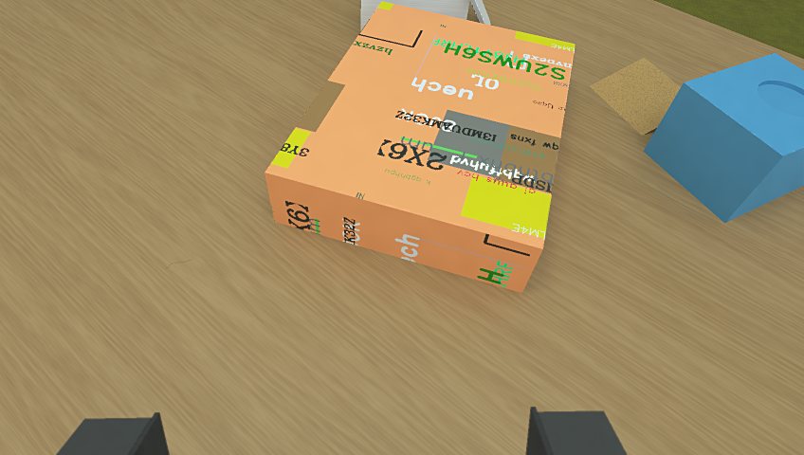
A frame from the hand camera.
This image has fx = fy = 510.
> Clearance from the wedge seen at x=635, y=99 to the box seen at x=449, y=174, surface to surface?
1.2 inches.
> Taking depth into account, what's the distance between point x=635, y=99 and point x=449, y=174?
8.5 inches.
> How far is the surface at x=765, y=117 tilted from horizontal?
0 deg.
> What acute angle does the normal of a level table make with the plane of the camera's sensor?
51 deg.
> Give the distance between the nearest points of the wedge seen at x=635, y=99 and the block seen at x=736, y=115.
0.4 inches.
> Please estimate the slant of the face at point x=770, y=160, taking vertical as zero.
0 deg.
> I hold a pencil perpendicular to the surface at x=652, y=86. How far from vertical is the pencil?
19 deg.
